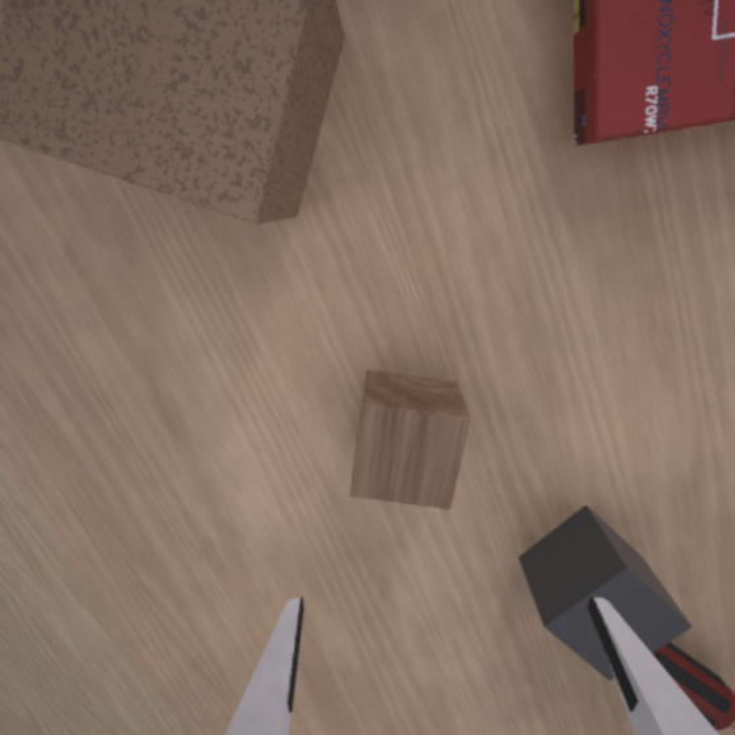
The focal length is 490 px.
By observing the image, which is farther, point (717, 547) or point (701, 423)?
point (717, 547)

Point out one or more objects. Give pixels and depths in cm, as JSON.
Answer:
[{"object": "screwdriver", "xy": [700, 685], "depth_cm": 23.5}, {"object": "box", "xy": [175, 93], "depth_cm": 12.2}, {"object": "block", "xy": [410, 440], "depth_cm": 18.0}]

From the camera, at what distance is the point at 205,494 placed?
0.237m

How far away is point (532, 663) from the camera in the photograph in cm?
26.4

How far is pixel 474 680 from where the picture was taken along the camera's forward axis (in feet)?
0.883

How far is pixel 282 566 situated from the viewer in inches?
9.81

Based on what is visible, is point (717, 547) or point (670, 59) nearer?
point (670, 59)

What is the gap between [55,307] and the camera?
0.689 ft

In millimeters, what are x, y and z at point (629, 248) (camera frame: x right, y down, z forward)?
(103, -47, 194)

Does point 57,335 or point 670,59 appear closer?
point 670,59

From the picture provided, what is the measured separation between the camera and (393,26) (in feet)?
0.567

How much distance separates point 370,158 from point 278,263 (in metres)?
0.054

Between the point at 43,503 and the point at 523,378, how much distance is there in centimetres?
23.6

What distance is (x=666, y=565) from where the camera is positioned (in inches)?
9.47

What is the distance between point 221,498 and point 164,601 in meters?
0.074

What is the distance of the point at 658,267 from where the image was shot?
0.642 feet

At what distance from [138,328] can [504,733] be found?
294 millimetres

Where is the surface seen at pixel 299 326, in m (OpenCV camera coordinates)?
(-0.029, -0.018, 0.209)
